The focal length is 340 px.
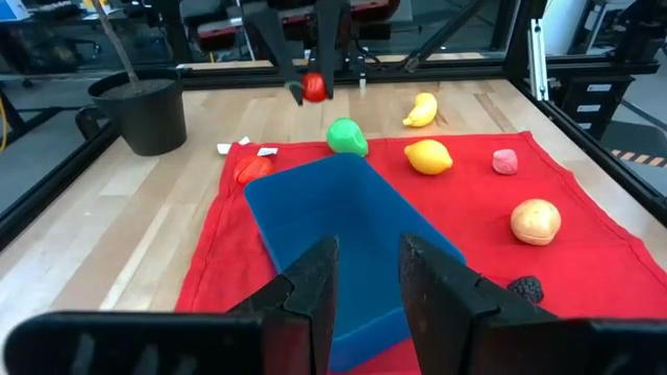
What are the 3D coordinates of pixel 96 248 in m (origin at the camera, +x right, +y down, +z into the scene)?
(-0.252, 0.061, 0.352)

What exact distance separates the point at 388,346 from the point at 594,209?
0.283 m

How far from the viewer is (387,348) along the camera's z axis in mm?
251

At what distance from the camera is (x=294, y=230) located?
1.181 ft

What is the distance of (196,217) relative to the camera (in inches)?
15.22

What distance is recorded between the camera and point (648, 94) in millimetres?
2385

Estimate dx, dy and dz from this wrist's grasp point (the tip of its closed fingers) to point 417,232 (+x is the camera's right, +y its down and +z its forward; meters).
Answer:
(0.060, 0.017, 0.181)

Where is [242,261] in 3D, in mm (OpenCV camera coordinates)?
(-91, 69, 329)

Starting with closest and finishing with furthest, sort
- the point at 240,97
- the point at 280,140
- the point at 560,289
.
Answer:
the point at 560,289 → the point at 280,140 → the point at 240,97

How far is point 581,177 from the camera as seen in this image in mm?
415

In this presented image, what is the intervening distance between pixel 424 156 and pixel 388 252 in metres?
0.142

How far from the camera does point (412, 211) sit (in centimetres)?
29.3

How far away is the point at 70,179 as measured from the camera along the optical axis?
0.445m

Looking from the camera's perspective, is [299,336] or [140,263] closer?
[299,336]

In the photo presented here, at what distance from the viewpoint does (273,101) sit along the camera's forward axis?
63.3cm

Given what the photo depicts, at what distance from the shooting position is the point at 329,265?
81 millimetres

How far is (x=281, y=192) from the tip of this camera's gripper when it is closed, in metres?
0.247

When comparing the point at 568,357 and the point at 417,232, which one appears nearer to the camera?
the point at 568,357

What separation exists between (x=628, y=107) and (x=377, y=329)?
2.906 m

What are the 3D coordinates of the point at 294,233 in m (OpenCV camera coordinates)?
(-0.044, 0.045, 0.356)

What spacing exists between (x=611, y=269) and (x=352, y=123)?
0.318 metres

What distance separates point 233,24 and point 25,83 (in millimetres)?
4284

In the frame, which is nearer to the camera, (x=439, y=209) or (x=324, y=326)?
(x=324, y=326)

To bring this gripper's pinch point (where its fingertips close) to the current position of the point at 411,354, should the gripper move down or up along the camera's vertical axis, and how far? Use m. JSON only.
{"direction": "down", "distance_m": 0.102}

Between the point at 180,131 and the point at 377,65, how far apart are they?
40.8 centimetres

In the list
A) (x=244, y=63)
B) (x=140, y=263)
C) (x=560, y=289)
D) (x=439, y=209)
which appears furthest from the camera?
(x=244, y=63)

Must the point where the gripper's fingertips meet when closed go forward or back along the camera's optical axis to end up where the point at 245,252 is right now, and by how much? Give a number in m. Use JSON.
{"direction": "forward", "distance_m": 0.227}
